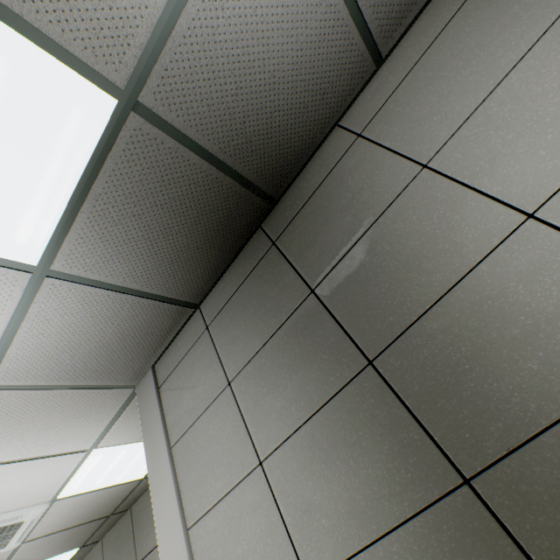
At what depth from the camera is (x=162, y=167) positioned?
1.45 metres

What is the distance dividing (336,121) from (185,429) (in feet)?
7.45

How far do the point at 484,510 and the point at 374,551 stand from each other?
1.44 feet

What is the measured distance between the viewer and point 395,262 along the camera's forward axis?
50.8 inches

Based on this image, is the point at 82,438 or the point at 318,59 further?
the point at 82,438

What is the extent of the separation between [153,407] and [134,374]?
13.6 inches

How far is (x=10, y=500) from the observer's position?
2695 millimetres

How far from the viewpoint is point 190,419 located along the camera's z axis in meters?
1.94

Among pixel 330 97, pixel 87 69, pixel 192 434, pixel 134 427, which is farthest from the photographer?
pixel 134 427

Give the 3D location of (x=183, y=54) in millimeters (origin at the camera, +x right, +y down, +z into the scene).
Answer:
(-416, -970, 1205)

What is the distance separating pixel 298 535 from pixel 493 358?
1.12m

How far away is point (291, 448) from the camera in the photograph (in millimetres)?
1380

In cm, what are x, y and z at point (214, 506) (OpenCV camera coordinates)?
(-37, 129, 160)

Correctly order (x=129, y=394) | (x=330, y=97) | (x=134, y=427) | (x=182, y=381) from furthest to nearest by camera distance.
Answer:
(x=134, y=427) > (x=129, y=394) > (x=182, y=381) > (x=330, y=97)

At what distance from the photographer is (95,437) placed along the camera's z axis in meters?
2.69

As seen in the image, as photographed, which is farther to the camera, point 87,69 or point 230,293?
point 230,293

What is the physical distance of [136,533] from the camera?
399 cm

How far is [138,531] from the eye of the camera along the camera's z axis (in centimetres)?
398

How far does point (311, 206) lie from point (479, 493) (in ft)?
4.85

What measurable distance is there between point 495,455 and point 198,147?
70.6 inches

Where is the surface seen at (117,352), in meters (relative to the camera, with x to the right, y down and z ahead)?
(-1.23, 0.55, 2.12)

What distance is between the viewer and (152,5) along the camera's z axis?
107 centimetres
